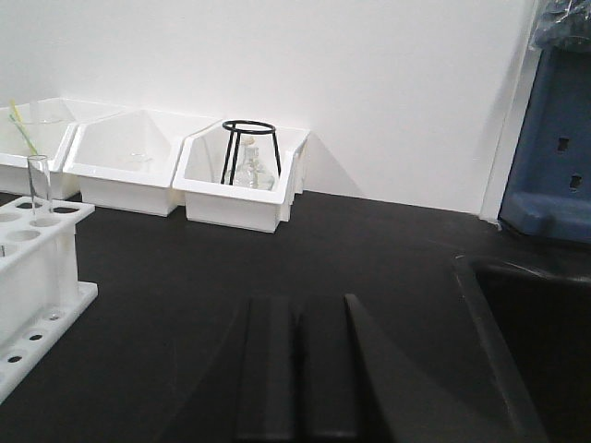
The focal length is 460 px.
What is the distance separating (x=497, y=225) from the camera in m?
0.765

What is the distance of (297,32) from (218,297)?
48.2 centimetres

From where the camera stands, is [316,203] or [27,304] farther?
[316,203]

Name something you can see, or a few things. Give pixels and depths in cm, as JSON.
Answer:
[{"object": "blue fixture", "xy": [554, 157], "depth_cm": 73.5}]

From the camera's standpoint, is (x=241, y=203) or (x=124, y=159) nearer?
(x=241, y=203)

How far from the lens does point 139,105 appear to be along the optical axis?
0.841 m

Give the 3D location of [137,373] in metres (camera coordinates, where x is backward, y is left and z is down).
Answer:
(-0.367, 0.125, 0.133)

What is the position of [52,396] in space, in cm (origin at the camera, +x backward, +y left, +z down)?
(-33.6, 17.7, 13.8)

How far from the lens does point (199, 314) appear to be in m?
0.449

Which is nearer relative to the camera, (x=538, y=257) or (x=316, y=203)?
(x=538, y=257)

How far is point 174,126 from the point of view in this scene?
835 mm

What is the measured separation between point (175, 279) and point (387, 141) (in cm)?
45.5

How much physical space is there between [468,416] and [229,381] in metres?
0.039

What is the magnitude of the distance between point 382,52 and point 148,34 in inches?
15.77

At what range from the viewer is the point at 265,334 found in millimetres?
93

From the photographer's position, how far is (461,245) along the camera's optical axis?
67.2 centimetres

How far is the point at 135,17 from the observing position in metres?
0.788

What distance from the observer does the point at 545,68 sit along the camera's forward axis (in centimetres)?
69.7
